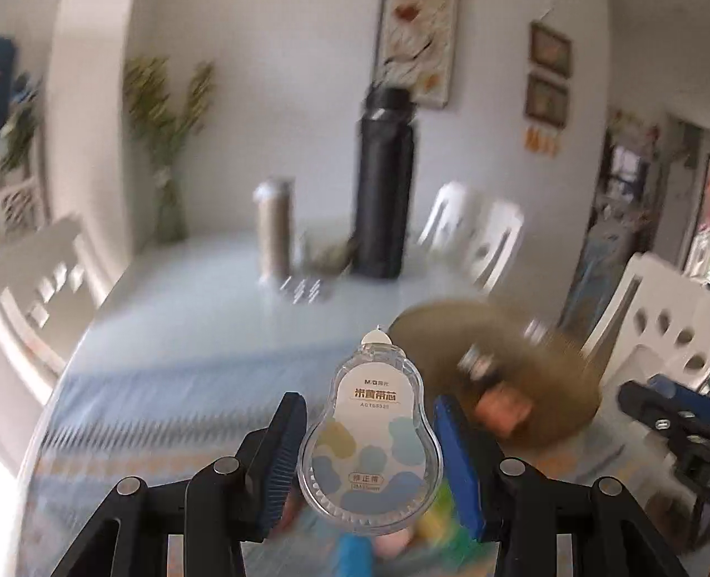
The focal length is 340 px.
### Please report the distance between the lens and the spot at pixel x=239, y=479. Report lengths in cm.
Approximately 7.0 centimetres.

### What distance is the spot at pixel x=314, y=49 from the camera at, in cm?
About 79.8 centimetres.

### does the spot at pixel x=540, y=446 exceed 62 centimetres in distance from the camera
No.

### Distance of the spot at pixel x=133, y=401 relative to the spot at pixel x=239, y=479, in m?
Roughly 0.375 metres.

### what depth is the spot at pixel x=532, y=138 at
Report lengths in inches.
45.0 inches, roughly.

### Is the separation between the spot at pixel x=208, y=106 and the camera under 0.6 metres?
No.

